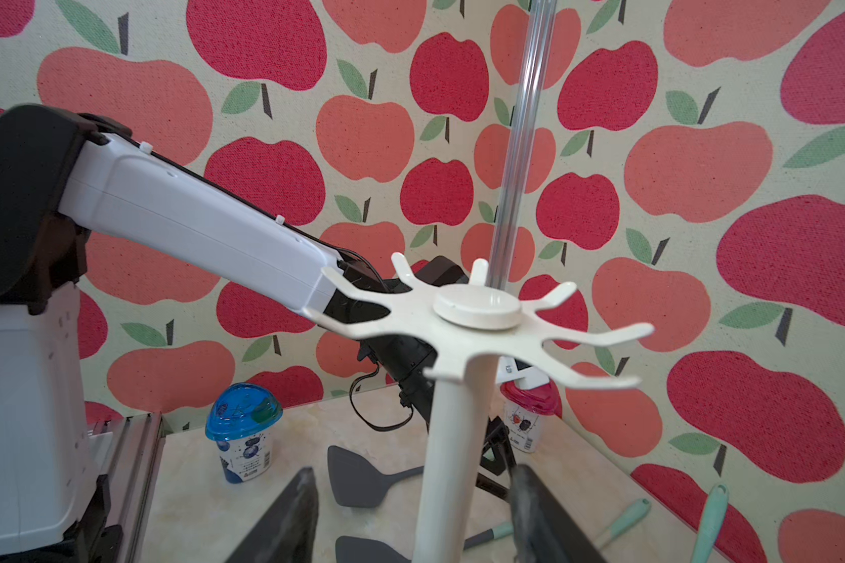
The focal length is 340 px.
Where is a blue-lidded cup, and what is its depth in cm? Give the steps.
Pixel: (244, 412)
Edges: (205, 424), (269, 440)
Span in pixels = √((269 − 205)² + (440 − 424)²) = 66 px
Physical span ≈ 8.8 cm
Depth = focal length × physical span ÷ span in pixels = 340 × 8.8 ÷ 66 = 45.3 cm
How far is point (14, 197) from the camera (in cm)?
18.9
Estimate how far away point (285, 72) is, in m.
0.534
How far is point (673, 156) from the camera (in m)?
0.536
